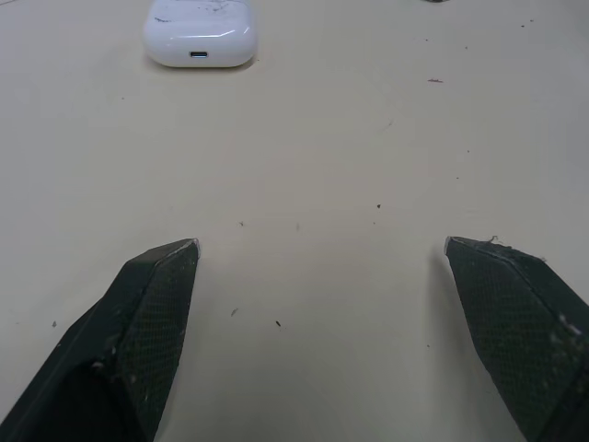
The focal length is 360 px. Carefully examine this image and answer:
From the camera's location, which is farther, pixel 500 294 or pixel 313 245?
pixel 313 245

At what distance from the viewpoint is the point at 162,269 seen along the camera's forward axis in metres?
0.075

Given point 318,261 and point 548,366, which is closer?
point 548,366

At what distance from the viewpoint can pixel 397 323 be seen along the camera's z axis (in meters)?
0.100

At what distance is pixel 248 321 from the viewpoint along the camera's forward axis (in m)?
0.099

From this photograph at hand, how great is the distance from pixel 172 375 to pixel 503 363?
0.222 ft

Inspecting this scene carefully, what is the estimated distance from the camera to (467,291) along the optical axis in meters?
0.088

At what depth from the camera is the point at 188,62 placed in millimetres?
163

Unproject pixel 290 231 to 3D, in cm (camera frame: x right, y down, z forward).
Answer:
(-0.2, 0.3, 11.5)

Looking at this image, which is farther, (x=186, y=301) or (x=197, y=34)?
(x=197, y=34)

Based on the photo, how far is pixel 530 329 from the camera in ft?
0.215

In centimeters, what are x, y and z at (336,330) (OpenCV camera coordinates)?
(1.1, 2.9, 9.9)

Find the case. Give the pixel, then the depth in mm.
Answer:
[200, 34], 157 mm

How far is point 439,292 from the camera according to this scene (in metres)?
0.106

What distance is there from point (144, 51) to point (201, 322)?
143 mm

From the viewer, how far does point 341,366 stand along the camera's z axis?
9.3 centimetres
